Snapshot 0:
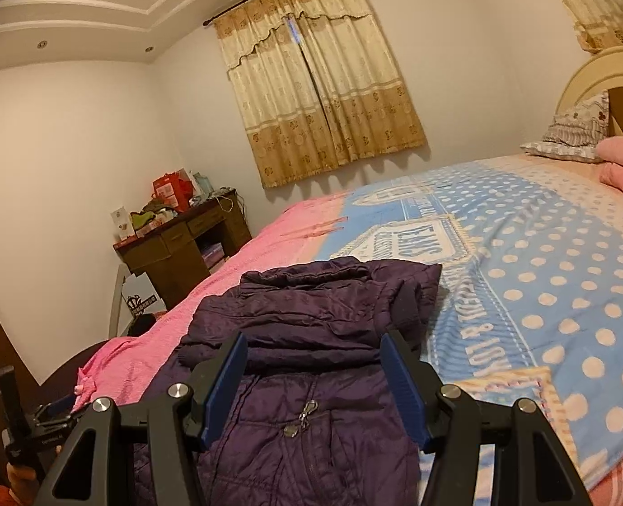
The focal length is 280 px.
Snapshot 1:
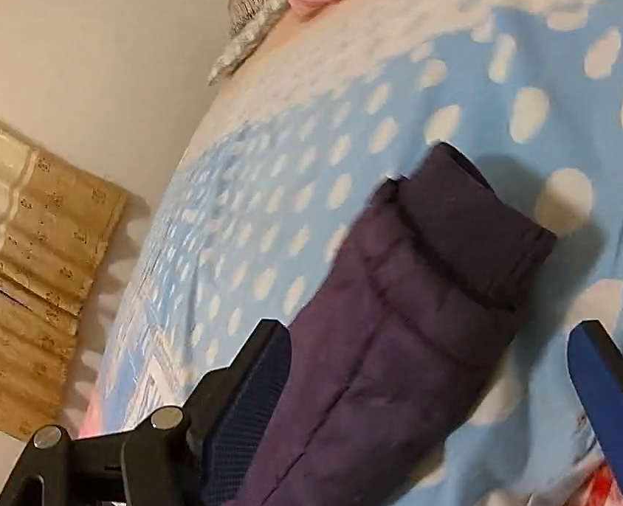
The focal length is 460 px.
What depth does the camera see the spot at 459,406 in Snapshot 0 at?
6cm.
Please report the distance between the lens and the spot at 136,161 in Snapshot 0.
208cm.
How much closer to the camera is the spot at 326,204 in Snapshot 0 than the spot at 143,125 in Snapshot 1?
72cm.
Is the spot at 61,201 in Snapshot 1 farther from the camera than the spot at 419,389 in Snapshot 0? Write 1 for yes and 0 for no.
1
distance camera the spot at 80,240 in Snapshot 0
152cm.
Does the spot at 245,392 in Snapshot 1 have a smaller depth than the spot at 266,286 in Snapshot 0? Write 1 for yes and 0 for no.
1
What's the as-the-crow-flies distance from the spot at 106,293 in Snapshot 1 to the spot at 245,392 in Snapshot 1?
233cm.
